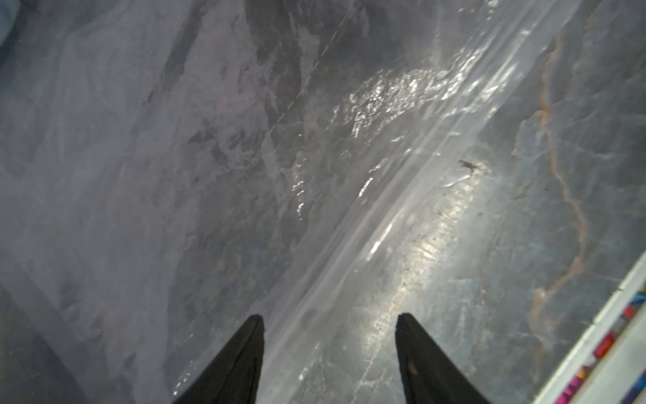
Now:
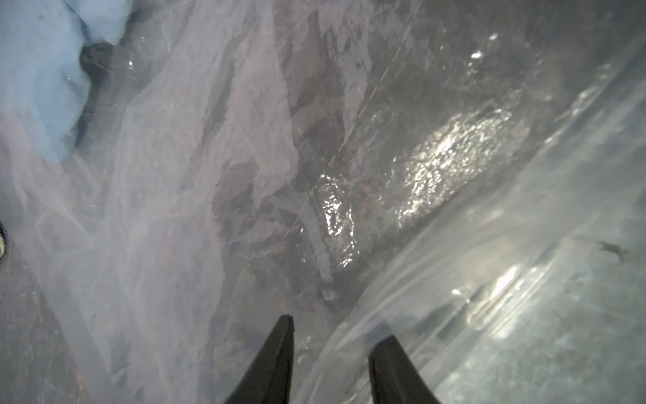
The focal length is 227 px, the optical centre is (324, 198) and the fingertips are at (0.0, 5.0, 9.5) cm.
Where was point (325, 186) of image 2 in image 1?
[283, 125]
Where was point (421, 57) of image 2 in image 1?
[359, 24]
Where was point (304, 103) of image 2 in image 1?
[265, 54]
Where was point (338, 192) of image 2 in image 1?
[293, 129]
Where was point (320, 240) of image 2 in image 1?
[278, 169]
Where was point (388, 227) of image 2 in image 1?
[333, 157]
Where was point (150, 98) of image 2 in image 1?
[99, 32]
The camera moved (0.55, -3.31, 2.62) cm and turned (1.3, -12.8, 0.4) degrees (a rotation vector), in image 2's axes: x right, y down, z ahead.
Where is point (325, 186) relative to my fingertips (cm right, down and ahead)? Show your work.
Match in image 1: (283, 125)
Lens distortion: small, but non-square pixels can throw off triangulation
Depth by eye ≈ 11.6 cm
Right of the camera = (x - centre x) * depth / focal length = (325 - 324) * 11.6 / 227 = 0.1 cm
Down from the camera = (y - centre y) * depth / focal length = (186 - 198) * 11.6 / 227 = -0.6 cm
From the fingertips = (right, down, depth) - fingertips = (0.1, -0.6, 11.6) - (0.0, 5.0, 9.5) = (0.1, -5.6, 2.1) cm
Would closing now pinch that exact spot? no
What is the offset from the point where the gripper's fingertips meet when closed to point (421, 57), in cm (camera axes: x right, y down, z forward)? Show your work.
Match in image 1: (359, 24)
Lens distortion: small, but non-square pixels can throw off triangulation
Depth by eye ≈ 9.8 cm
Right of the camera ≈ 4.2 cm
Down from the camera ≈ -5.7 cm
From the fingertips = (right, down, depth) - fingertips = (4.2, -5.7, 9.8) - (0.0, 5.0, 9.5) = (4.2, -10.7, 0.3) cm
Would closing now pinch that exact spot? no
